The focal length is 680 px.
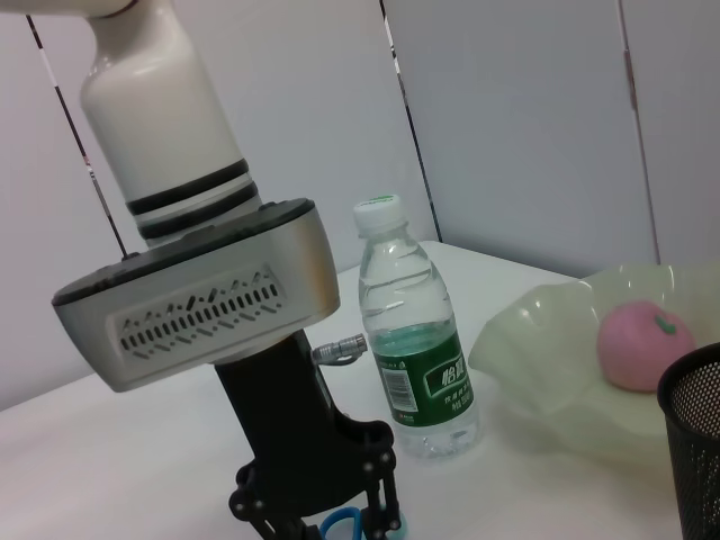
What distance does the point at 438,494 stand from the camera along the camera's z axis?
0.43 metres

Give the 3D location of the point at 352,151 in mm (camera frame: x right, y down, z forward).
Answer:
(-20, -159, 898)

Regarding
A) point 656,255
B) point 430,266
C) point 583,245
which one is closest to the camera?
point 430,266

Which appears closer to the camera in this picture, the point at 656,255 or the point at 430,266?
the point at 430,266

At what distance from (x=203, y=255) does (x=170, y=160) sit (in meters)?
0.04

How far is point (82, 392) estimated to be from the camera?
0.76 meters

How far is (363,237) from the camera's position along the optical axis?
43.5 cm

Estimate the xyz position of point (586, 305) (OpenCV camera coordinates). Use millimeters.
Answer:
(170, 26, 532)

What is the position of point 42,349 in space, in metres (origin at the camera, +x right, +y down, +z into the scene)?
(-0.382, 0.092, 0.808)

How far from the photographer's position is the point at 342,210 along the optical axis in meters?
0.91

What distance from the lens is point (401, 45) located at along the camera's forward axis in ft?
2.86

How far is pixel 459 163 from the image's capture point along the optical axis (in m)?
0.85

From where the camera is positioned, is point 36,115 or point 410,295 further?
point 36,115

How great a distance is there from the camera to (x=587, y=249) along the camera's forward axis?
0.69 m

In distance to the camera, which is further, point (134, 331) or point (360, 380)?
point (360, 380)

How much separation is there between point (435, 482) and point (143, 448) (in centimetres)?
28.4

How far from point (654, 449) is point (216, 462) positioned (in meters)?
0.33

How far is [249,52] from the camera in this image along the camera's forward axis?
2.696ft

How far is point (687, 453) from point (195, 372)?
0.55 m

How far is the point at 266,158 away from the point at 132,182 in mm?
603

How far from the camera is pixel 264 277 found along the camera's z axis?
0.821 ft

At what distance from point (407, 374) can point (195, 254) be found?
223mm

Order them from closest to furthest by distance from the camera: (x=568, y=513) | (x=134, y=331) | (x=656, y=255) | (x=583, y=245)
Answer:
1. (x=134, y=331)
2. (x=568, y=513)
3. (x=656, y=255)
4. (x=583, y=245)
